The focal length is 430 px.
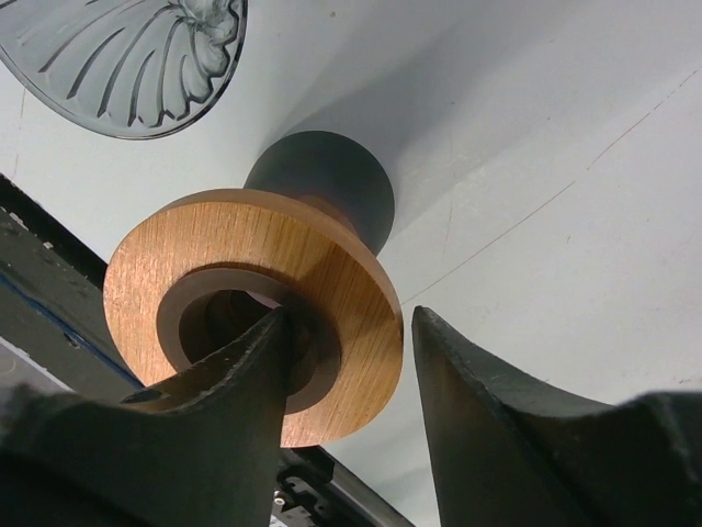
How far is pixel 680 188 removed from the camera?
234 mm

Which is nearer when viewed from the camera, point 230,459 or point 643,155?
point 230,459

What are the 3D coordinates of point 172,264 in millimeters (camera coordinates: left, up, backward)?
(56, 1, -130)

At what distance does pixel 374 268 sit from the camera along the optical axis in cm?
12.9

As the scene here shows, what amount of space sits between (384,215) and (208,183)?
0.374ft

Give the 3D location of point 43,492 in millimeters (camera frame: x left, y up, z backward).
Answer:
(27, -19, -37)

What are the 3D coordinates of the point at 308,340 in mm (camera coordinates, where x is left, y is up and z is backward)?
(16, -25, -142)

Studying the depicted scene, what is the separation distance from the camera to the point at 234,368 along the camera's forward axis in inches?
3.59

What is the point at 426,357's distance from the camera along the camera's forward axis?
12.1cm

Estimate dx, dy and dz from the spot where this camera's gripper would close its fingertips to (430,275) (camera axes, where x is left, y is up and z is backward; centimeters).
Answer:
(-5.0, 1.1, -13.2)

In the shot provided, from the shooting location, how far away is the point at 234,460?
0.258 ft

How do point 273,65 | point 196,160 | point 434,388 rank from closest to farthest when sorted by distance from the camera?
1. point 434,388
2. point 273,65
3. point 196,160

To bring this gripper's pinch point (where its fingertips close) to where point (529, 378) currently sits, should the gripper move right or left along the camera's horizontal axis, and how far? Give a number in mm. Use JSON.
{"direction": "right", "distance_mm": 35}

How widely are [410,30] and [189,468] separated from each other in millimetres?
220

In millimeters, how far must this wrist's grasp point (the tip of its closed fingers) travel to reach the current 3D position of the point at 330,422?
41

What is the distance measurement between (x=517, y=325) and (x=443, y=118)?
0.486 ft

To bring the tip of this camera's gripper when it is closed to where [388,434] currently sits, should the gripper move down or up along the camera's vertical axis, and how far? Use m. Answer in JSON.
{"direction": "down", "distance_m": 0.125}

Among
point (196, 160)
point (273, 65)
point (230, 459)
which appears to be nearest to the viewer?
point (230, 459)

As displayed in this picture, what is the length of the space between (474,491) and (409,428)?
0.967ft

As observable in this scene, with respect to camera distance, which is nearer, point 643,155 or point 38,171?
point 643,155

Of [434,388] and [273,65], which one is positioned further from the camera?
[273,65]

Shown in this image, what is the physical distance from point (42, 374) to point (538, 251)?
0.427 m

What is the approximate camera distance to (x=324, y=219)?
0.413ft

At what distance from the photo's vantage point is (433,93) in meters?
0.229

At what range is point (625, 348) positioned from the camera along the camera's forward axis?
0.948 ft

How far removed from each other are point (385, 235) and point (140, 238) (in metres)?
0.159

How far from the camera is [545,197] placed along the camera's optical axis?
0.811 feet
